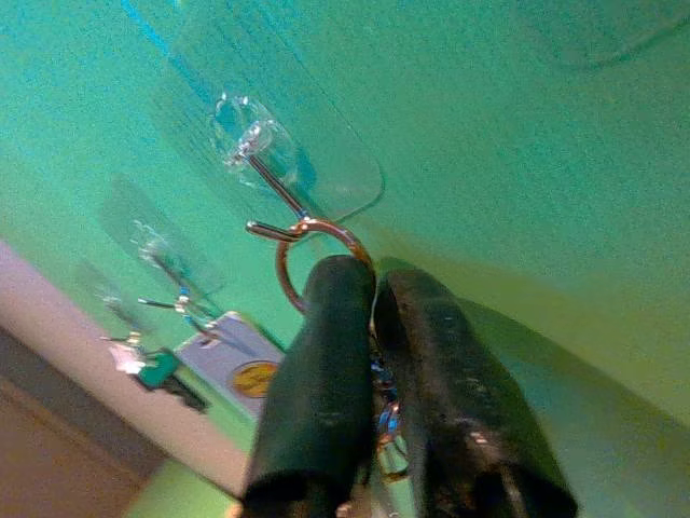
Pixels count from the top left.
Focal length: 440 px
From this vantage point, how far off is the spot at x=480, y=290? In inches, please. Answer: Depth: 4.0 inches.
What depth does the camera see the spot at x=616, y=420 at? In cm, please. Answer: Roughly 10.9 centimetres.
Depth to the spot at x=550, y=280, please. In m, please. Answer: 0.092 metres.
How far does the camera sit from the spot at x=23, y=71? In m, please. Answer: Maybe 0.136 metres.
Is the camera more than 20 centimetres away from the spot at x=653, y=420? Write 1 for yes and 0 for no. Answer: 0
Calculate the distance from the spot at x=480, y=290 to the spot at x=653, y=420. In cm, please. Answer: Around 5.3 centimetres, point to point.
